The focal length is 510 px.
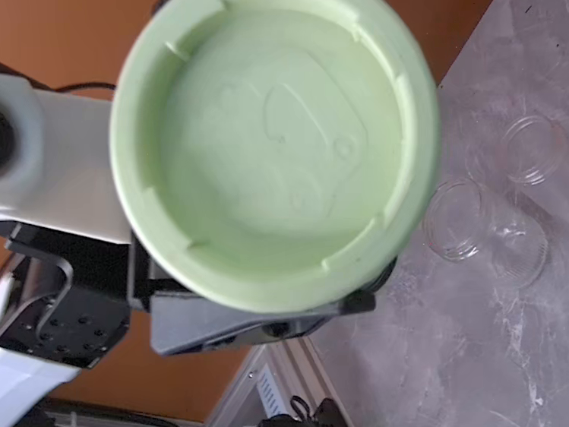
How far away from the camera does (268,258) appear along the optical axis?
123 mm

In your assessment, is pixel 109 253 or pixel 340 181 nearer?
pixel 340 181

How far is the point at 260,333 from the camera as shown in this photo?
0.574 ft

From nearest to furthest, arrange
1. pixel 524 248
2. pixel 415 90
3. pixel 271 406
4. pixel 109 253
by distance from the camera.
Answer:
pixel 415 90, pixel 109 253, pixel 524 248, pixel 271 406

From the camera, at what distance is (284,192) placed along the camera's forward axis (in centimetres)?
12.7

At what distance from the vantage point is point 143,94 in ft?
0.41

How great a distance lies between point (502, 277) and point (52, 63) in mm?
564

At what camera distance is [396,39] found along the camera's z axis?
4.53 inches

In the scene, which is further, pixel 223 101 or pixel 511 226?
pixel 511 226

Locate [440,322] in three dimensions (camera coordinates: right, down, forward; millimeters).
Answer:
(190, 122, 598)

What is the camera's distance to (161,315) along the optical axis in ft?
0.63

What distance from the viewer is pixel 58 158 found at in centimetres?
18.3

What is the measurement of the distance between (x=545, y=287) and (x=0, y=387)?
18.47 inches

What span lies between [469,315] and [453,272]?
0.06 meters

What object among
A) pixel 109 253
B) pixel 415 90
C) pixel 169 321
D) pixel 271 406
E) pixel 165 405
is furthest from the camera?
pixel 165 405

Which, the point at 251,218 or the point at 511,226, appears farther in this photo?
the point at 511,226

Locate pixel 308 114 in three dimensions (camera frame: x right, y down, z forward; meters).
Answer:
(0.006, -0.023, 0.124)

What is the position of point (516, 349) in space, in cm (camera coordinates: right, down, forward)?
(24.4, 13.2, 50.5)

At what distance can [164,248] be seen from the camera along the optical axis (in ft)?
0.40

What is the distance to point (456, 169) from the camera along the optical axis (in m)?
0.66

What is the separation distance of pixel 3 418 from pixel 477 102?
1.962 feet

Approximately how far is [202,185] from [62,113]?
8.1 cm

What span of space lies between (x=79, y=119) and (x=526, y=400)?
18.52 inches
